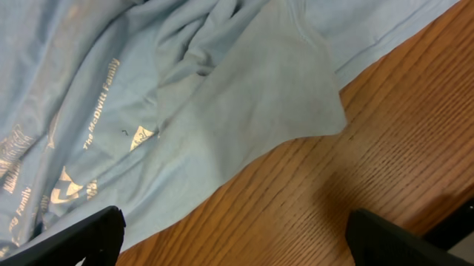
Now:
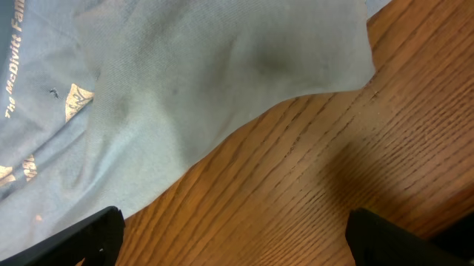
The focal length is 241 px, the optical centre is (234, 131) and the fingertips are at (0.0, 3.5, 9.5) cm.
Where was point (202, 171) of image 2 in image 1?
[225, 193]
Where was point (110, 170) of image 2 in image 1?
[159, 189]
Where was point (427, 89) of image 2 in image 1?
[386, 134]
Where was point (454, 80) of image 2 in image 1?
[403, 128]
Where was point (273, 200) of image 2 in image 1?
[279, 217]
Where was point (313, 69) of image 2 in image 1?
[306, 120]
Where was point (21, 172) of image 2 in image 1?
[84, 191]
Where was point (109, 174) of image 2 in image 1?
[157, 192]
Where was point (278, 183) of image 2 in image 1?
[283, 203]
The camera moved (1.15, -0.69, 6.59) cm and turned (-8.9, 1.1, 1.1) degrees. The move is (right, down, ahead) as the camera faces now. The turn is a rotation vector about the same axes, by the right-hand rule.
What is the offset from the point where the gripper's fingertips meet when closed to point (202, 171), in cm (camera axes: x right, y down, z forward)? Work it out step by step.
In image 1: (225, 193)
Lens distortion: small
Corrected for the turn = (225, 193) rotated by (8.9, -1.1, -1.1) degrees = (221, 155)
Shift in x = 221 − 202 = 19 px
Pixels from centre = 221 − 234 = -13 px
Depth = (focal length × move right − pixels from centre × move ahead) ÷ shift = (241 × 1.15 − (-13) × 6.59) ÷ 19 = (277.15 − (-85.67)) ÷ 19 = 362.82 ÷ 19 = 19.1 cm
Right of the camera = (x − centre x) × depth ÷ focal length = (202 − 234) × 19.1 ÷ 241 = -2.5 cm
Down from the camera = (y − centre y) × depth ÷ focal length = (171 − 131) × 19.1 ÷ 241 = 3.2 cm
Offset = (right, down, depth) − fingertips = (-2.5, 3.2, 19.1) − (0.0, 3.5, 9.5) = (-2.5, -0.3, 9.6) cm
Between the fingers? no
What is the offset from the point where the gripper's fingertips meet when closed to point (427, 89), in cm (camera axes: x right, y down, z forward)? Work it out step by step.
In image 1: (386, 134)
Lens distortion: small
Corrected for the turn = (386, 134) rotated by (8.9, -1.1, -1.1) degrees = (381, 94)
Shift in x = 381 − 427 = -46 px
Pixels from centre = 381 − 234 = 147 px
Depth = (focal length × move right − pixels from centre × move ahead) ÷ shift = (241 × 1.15 − 147 × 6.59) ÷ (-46) = (277.15 − 968.73) ÷ (-46) = -691.58 ÷ (-46) = 15.0 cm
Right of the camera ≈ 12.2 cm
Down from the camera ≈ -2.7 cm
Offset = (right, down, depth) − fingertips = (12.2, -2.7, 15.0) − (0.0, 3.5, 9.5) = (12.2, -6.2, 5.5) cm
Between the fingers? no
